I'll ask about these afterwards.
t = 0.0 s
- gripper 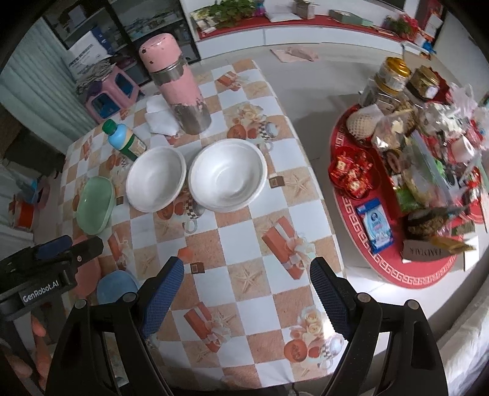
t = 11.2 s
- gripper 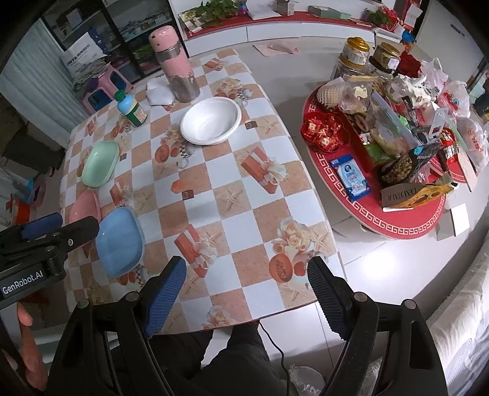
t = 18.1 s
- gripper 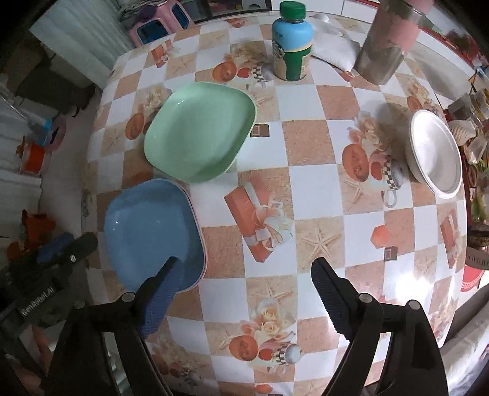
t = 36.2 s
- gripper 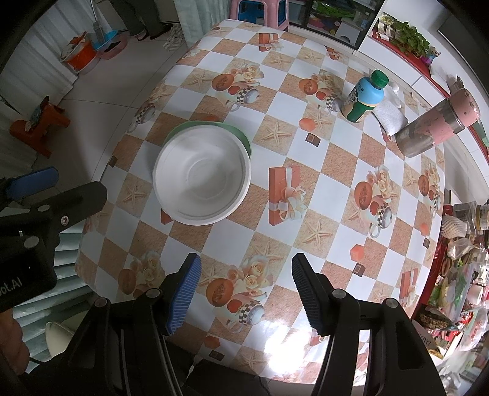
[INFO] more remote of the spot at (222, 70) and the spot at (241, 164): The spot at (222, 70)
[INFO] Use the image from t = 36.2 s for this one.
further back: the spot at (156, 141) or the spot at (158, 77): The spot at (158, 77)
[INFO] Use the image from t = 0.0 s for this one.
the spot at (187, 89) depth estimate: 259 mm
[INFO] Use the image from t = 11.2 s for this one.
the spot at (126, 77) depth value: 1120 mm
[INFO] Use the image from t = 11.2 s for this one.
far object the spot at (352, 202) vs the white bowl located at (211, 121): The spot at (352, 202)
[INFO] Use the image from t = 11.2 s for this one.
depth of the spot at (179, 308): 308 mm
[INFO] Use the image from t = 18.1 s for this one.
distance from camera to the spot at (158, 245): 225 mm
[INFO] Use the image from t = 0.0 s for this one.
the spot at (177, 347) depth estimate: 267 mm
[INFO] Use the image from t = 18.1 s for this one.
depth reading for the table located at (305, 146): 218 mm
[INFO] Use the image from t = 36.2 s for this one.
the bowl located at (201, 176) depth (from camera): 266 mm
